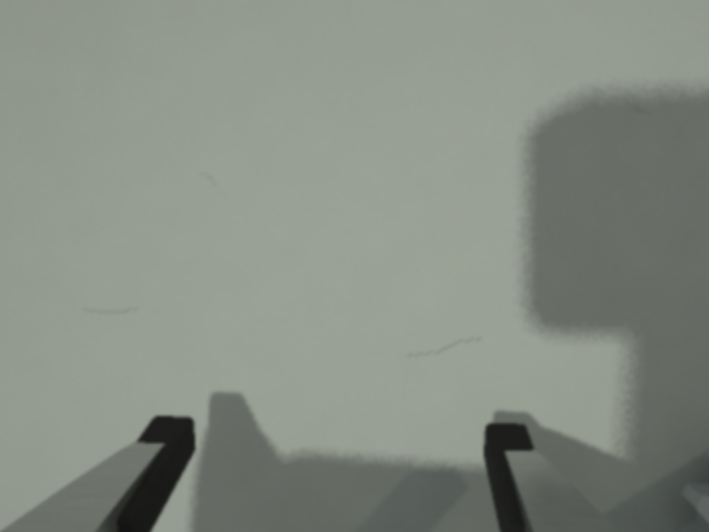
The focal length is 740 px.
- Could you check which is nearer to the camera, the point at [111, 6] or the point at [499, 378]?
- the point at [499, 378]
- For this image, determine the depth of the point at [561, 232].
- around 0.15m
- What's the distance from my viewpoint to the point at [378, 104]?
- around 0.17m
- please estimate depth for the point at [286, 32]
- around 0.18m
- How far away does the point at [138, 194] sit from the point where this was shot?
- around 0.18m
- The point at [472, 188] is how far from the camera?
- around 0.16m
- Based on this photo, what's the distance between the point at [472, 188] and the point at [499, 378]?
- around 0.04m
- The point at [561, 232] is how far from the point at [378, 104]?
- around 0.05m
